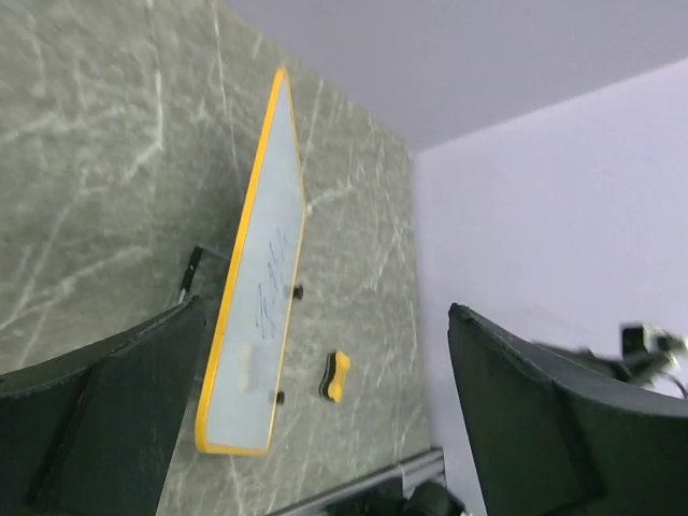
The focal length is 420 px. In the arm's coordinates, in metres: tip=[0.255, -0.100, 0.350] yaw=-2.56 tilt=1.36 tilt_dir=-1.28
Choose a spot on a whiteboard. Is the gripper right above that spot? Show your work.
Whiteboard: at (234, 416)
Spot straight below the gripper: (7, 358)
Offset right in the image ≈ 0.120 m
Offset up in the image ≈ -0.043 m
Image right, in the arm's axes = (cos(yaw), sin(yaw)) = (cos(-2.56), sin(-2.56)) = (-0.836, -0.549)
Image up, in the arm's axes = (-sin(yaw), cos(yaw)) = (0.549, -0.836)
Move = offset right × image right + offset up × image up = 0.120 × (-0.836, -0.549) + (-0.043) × (0.549, -0.836) = (-0.124, -0.030) m
New position = tip + move = (0.255, -0.100) + (-0.124, -0.030) = (0.131, -0.130) m
Distance to move = √((-0.124)² + (-0.030)²) = 0.128 m
Lined up (within 0.02 m)? 0.128 ≥ 0.02, so no
